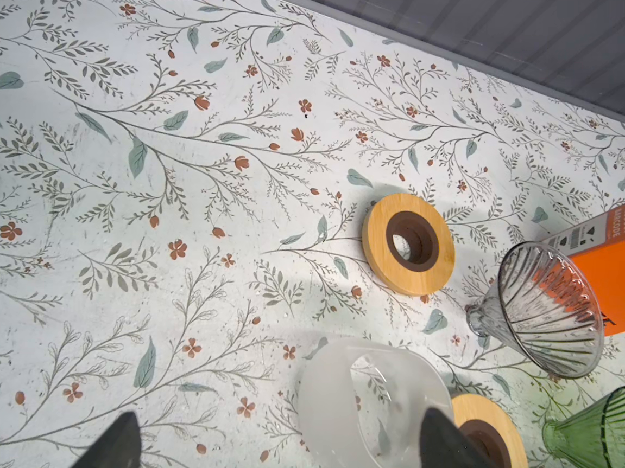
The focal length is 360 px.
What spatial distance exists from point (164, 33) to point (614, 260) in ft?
1.665

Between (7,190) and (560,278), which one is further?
(560,278)

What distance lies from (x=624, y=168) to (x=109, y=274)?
0.726 metres

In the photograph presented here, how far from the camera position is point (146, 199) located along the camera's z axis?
0.316 metres

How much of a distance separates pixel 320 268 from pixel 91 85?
275 millimetres

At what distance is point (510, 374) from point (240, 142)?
1.182 feet

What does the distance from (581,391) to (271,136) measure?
42.8cm

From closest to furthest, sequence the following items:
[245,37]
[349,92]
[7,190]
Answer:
1. [7,190]
2. [245,37]
3. [349,92]

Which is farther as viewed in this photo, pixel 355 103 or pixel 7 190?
pixel 355 103

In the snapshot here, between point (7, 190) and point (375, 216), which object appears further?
point (375, 216)

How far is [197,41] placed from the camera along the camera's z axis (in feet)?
1.278

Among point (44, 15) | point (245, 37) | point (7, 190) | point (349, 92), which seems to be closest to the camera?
point (7, 190)

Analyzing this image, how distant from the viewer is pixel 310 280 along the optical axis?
35.3 cm

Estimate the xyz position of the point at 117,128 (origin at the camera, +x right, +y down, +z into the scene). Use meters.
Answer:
(-0.184, -0.093, 0.326)

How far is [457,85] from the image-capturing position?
526 mm

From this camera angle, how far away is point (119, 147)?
320 millimetres

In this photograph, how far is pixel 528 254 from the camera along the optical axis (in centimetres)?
36.1

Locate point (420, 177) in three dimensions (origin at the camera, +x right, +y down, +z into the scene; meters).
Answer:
(0.125, -0.063, 0.447)

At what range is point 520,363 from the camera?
0.417m

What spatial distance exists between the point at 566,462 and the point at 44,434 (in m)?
0.474

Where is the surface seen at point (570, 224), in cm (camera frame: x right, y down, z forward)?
(33.7, -1.3, 51.8)

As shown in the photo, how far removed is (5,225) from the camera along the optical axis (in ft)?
0.877

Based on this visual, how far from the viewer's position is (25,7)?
1.072 feet
